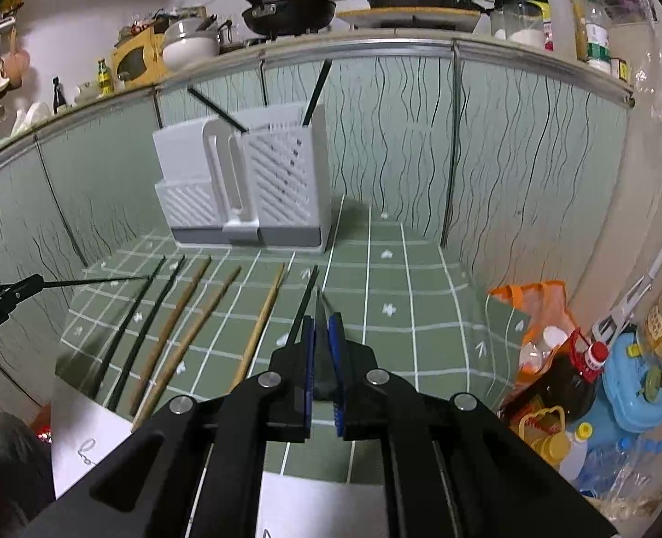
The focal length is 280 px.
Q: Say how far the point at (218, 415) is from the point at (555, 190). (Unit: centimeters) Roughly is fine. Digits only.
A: 69
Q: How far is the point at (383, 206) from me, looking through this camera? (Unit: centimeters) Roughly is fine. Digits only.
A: 67
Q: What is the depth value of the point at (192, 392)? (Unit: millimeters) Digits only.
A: 216
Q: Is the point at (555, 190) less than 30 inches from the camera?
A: Yes
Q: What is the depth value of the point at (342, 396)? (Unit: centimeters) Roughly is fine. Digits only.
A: 8
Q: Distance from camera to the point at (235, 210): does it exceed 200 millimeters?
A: Yes
